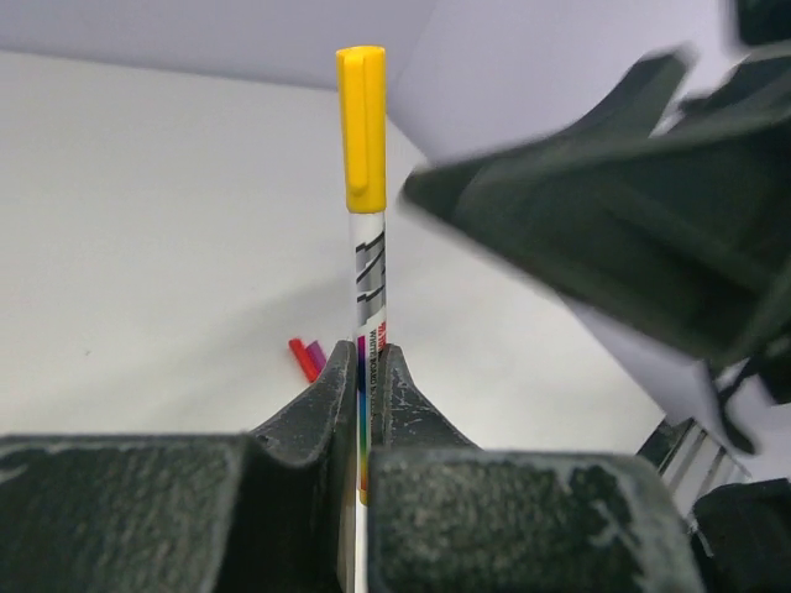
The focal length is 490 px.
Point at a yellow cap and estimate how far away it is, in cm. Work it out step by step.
Pixel: (361, 64)
Edges: (360, 46), (360, 213)
Span in pixels = 213 − 46 = 167 px
Real span ≈ 4.0 cm
Depth = focal length × real span ÷ span in pixels = 490 × 4.0 ÷ 167 = 11.7 cm
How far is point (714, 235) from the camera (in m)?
0.128
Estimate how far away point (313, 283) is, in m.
0.485
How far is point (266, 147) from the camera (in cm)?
60.7
